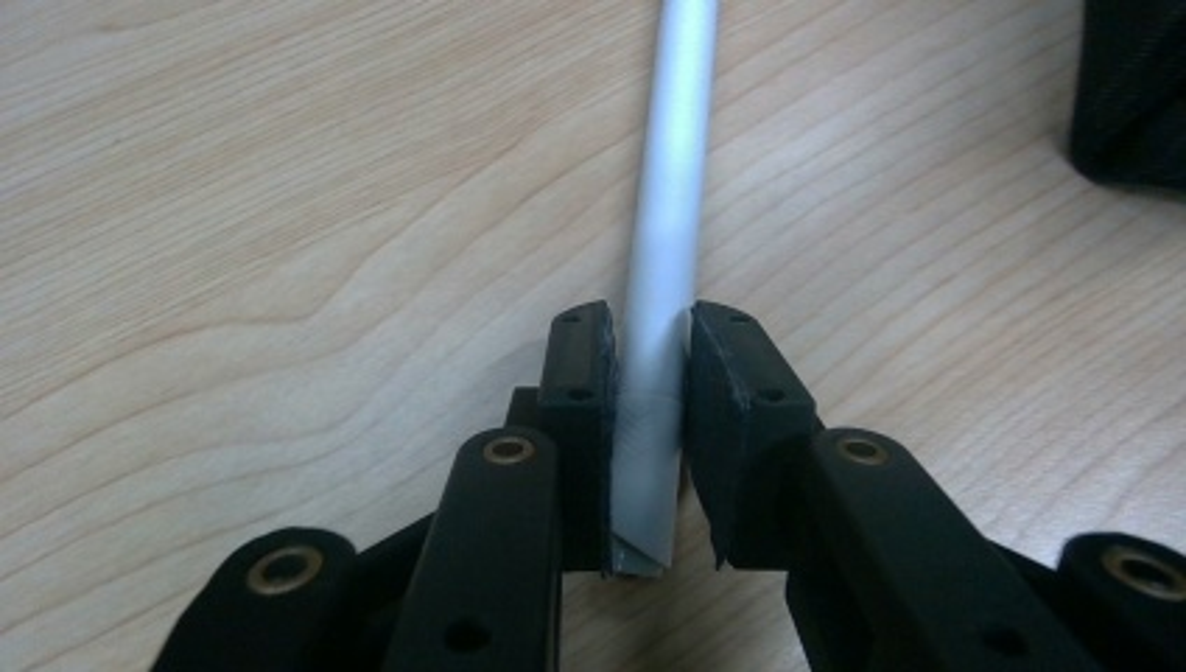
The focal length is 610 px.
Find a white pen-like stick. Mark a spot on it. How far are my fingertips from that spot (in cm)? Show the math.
Where the fingertips would meet: pixel (644, 376), depth ≈ 11.4 cm
White pen-like stick: pixel (661, 292), depth ≈ 9.8 cm
Ahead = object depth - fingertip depth = 9.8 - 11.4 = -1.6 cm
Right of the fingertips ≈ 0.1 cm
Down from the fingertips ≈ -1.5 cm
Straight-line distance = √(ahead² + right² + down²) = √((-1.6)² + 0.1² + (-1.5)²) = 2.2 cm
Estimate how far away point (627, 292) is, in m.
0.102
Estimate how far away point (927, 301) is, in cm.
11.6
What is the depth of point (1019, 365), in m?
0.111
